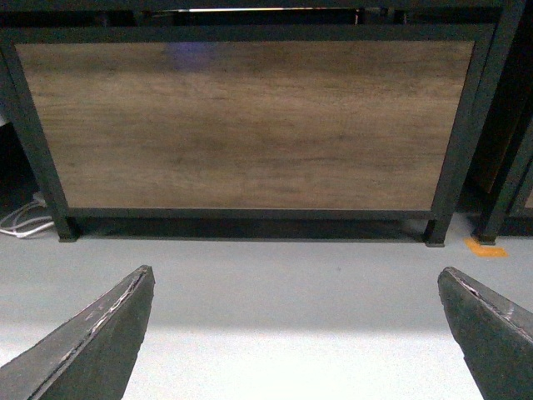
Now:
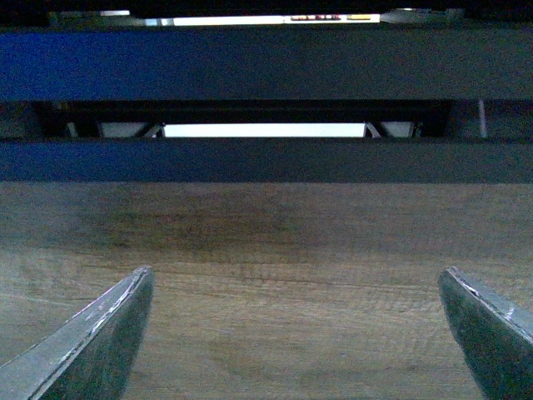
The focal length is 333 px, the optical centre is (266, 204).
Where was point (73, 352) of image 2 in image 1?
on the gripper
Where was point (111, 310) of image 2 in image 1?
on the gripper
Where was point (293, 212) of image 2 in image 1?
moved
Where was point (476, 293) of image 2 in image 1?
on the gripper
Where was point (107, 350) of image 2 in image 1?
on the gripper
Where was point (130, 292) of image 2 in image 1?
on the gripper
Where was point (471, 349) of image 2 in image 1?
on the gripper
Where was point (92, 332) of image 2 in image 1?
on the gripper
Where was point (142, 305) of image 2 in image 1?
on the gripper
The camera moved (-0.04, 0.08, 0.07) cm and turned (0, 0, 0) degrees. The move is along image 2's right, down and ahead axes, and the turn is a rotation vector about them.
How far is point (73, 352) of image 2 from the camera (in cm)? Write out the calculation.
In image 1: it moves with the camera, so can't triangulate
Estimated depth ≈ 6.5 cm
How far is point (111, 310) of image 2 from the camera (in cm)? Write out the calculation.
In image 1: it moves with the camera, so can't triangulate
Estimated depth ≈ 7.7 cm
